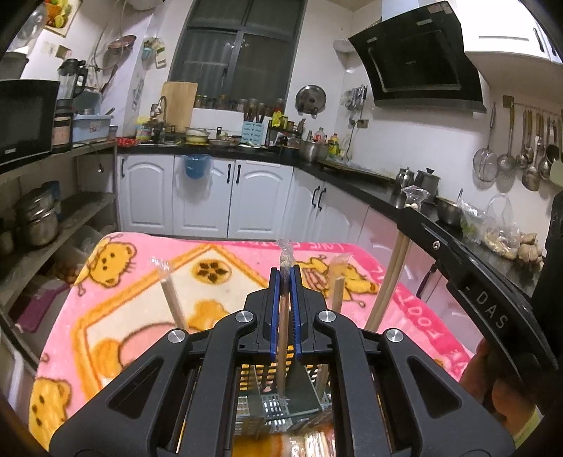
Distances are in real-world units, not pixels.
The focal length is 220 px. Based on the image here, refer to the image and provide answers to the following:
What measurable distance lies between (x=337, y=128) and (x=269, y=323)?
2.13 meters

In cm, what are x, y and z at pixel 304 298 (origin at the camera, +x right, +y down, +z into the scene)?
(1.0, 3.2, 8.9)

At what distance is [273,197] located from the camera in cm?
153.6

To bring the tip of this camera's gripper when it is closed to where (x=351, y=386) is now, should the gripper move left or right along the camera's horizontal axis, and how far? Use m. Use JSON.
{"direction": "right", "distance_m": 0.018}

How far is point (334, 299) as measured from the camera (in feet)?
0.60

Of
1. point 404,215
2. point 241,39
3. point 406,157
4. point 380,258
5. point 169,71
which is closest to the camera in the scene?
point 404,215

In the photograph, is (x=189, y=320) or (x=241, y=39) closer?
(x=189, y=320)

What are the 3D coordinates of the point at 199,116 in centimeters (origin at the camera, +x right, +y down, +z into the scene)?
(-70.8, -93.1, 162.8)

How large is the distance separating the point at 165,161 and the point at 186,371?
4.738 ft

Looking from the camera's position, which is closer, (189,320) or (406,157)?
(189,320)

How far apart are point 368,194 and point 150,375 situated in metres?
0.81

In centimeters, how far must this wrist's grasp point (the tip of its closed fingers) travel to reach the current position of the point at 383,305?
8.6

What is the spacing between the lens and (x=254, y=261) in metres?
0.53

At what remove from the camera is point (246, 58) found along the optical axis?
63.64 inches

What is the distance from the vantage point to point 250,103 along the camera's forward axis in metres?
1.75

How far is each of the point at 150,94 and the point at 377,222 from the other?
2002mm

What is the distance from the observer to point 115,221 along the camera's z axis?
121.1cm

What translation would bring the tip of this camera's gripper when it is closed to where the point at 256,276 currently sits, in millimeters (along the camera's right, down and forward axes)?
(-55, 81, 339)

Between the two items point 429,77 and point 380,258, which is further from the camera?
point 429,77

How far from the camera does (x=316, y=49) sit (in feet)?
5.31

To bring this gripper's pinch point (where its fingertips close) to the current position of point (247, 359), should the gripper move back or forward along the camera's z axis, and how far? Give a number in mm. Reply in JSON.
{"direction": "back", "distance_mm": 70}

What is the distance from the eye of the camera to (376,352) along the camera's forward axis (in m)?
0.06

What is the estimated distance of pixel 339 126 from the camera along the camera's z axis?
1.87 metres

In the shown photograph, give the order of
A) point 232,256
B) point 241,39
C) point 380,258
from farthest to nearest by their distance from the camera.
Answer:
point 241,39
point 380,258
point 232,256

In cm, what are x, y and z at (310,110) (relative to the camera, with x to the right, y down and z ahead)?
(27.8, -107.6, 184.7)

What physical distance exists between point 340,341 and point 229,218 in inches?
59.62

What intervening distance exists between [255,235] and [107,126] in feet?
4.40
